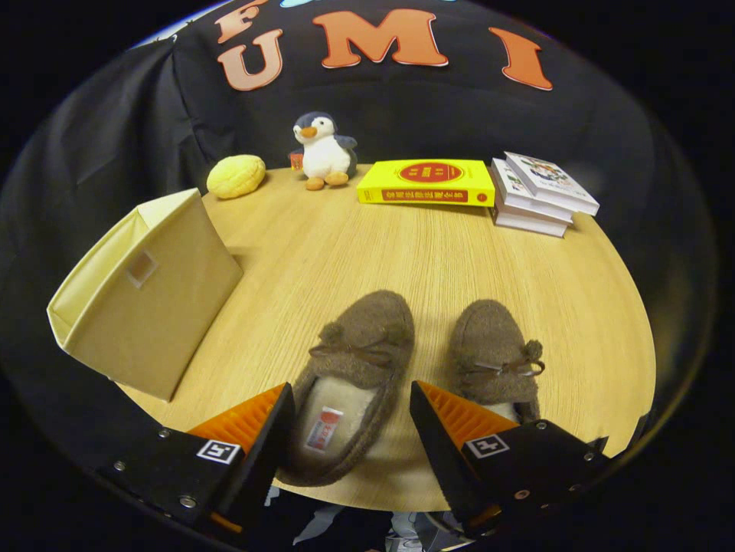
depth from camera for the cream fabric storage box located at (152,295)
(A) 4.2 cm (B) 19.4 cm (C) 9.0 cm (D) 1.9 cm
B
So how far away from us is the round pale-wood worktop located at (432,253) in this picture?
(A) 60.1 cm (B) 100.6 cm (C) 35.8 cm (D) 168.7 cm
C
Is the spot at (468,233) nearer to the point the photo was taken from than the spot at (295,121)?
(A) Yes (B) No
A
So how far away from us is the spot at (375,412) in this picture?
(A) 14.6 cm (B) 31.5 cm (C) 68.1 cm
A
